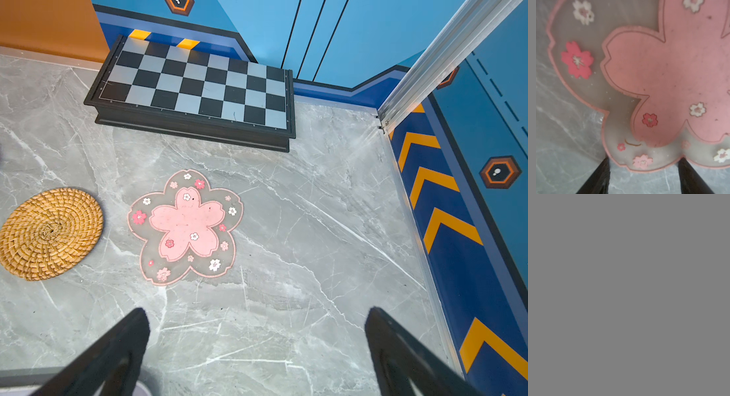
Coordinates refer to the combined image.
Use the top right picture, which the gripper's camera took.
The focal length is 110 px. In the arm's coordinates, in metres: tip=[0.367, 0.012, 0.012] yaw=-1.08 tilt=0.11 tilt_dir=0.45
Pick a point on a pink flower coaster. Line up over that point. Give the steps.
Pink flower coaster: pixel (679, 69)
Where the gripper would land: (643, 163)
Error right in the image ~ 0.022 m
Error up in the image ~ 0.072 m
Image right, in the arm's axes = (cos(yaw), sin(yaw)) = (cos(-1.08), sin(-1.08)) = (0.471, -0.882)
Image up, in the arm's axes = (-sin(yaw), cos(yaw)) = (0.882, 0.471)
Move = error right * image right + error up * image up = 0.022 * (0.471, -0.882) + 0.072 * (0.882, 0.471) = (0.074, 0.015) m
New position = tip + move = (0.367, 0.012) + (0.074, 0.015) = (0.441, 0.027) m
Distance to move = sqrt(0.074**2 + 0.015**2) = 0.076 m
Lined up already (within 0.02 m)? 0.076 >= 0.02, so no
